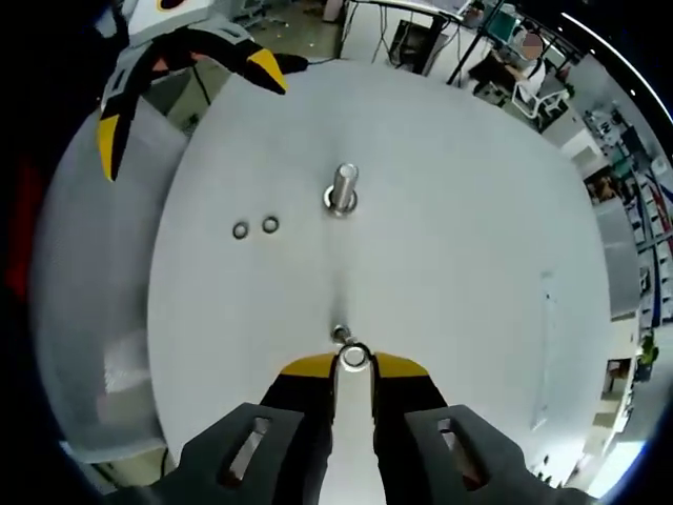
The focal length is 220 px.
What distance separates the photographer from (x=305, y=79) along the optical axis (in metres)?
0.30

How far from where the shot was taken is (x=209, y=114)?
25.6 centimetres

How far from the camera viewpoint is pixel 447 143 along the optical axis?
0.30 metres

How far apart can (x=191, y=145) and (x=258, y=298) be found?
0.25 metres

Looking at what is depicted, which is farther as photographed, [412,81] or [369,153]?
[412,81]

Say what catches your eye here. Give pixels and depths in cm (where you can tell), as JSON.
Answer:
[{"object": "small washer", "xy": [354, 357]}, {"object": "large bolt", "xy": [342, 189], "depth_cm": 19.5}, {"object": "desk", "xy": [473, 210], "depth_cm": 27.2}, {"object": "small bolt", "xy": [342, 335], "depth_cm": 20.3}]

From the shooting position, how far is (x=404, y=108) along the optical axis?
0.31m

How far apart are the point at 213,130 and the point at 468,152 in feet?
1.33

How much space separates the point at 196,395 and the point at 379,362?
0.22 meters

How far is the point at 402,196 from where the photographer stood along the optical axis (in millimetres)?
258

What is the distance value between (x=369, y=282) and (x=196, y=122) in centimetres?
162.2

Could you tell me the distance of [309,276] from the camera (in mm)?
218

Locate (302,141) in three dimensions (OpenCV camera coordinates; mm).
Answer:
(-57, -150, 259)

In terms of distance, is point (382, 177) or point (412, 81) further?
point (412, 81)

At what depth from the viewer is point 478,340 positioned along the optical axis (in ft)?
0.75

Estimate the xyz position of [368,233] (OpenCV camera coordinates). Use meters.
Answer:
(0.024, -0.026, 0.239)

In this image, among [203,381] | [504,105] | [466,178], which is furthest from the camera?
[504,105]

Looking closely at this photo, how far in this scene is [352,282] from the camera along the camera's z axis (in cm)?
22.3
